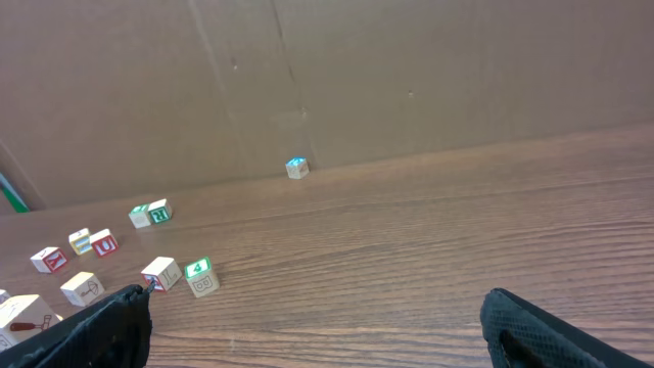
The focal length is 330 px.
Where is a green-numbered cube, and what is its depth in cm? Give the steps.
Position in the image: (200, 275)
Edges: (194, 261), (208, 292)
Size in pixels = sqrt((208 - 194)**2 + (292 - 261)**2) = 34 px
Real size ~ 4.0 cm
Depth = focal length * real size / size in pixels = 330 * 4.0 / 34 = 38.8 cm
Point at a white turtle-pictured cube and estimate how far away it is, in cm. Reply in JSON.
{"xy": [83, 289], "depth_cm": 42.3}
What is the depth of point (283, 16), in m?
0.540
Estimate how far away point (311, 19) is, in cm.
53.4
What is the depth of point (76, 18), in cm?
61.5
